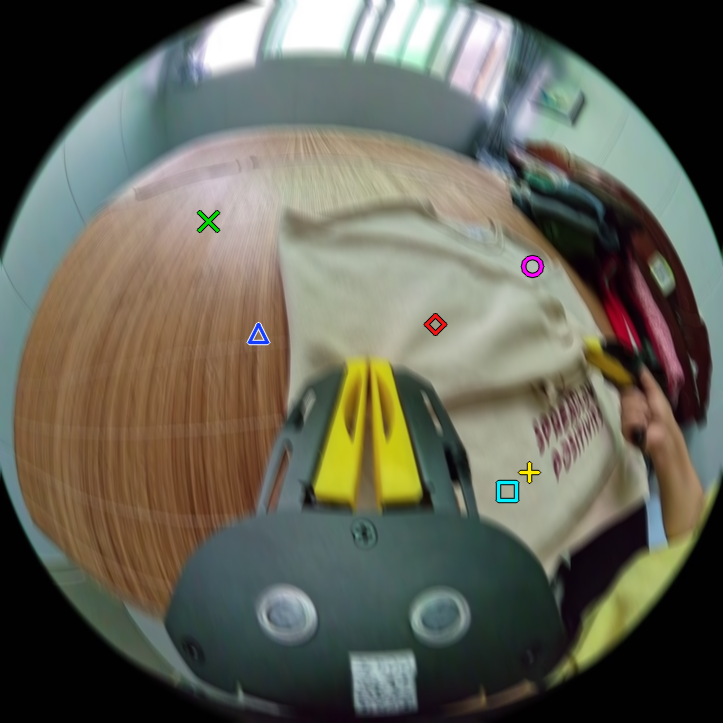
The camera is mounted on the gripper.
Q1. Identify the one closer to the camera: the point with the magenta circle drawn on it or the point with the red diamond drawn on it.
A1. point with the red diamond drawn on it

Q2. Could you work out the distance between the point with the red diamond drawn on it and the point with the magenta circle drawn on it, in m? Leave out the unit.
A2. 0.397

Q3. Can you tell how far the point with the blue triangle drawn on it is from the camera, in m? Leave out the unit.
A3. 0.177

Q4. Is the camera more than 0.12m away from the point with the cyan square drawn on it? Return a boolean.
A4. true

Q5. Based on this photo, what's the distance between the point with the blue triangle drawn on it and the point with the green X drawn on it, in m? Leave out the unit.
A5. 0.250

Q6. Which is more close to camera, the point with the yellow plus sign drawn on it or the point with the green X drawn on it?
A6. point with the yellow plus sign drawn on it

